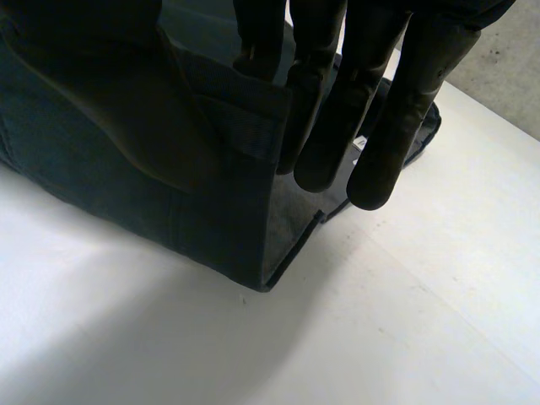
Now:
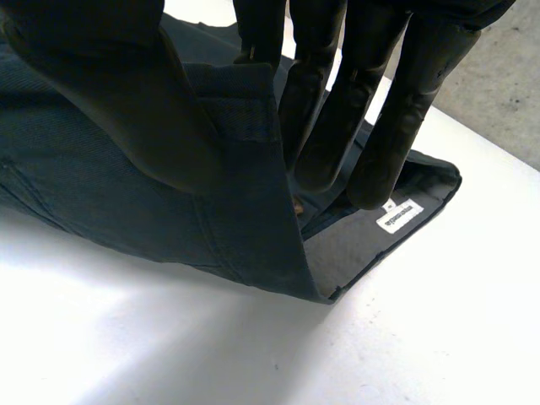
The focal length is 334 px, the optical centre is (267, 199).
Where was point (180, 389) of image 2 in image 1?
[135, 323]
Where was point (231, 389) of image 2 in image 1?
[193, 323]
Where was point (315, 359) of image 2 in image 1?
[285, 294]
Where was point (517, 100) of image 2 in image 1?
[497, 52]
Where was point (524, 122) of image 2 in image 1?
[503, 75]
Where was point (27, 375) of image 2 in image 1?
out of view
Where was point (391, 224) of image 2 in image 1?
hidden
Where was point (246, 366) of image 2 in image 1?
[210, 300]
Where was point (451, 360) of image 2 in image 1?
[427, 294]
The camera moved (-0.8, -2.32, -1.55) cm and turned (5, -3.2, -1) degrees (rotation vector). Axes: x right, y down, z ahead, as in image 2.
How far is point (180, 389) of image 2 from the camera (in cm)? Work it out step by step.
Same point in image 1: (135, 323)
Lens distortion: small
Without the rotation = (135, 323) rotated by (-5, 3.2, 1) degrees = (149, 352)
Shift in y = 352 − 389 = -37 px
Pixels from centre = 352 − 199 = 153 px
Depth = (focal length × move down − pixels from centre × move ahead) / shift = (334 × (-2.32) − 153 × (-1.55)) / (-37) = (-774.88 − (-237.15)) / (-37) = -537.73 / (-37) = 14.5 cm
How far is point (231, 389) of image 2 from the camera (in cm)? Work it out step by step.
Same point in image 1: (193, 323)
Lens distortion: small
Without the rotation = (193, 323) rotated by (-5, 3.2, 1) degrees = (208, 355)
Shift in y = 355 − 389 = -34 px
Pixels from centre = 355 − 199 = 156 px
Depth = (focal length × move down − pixels from centre × move ahead) / shift = (334 × (-2.32) − 156 × (-1.55)) / (-34) = (-774.88 − (-241.8)) / (-34) = -533.08 / (-34) = 15.7 cm
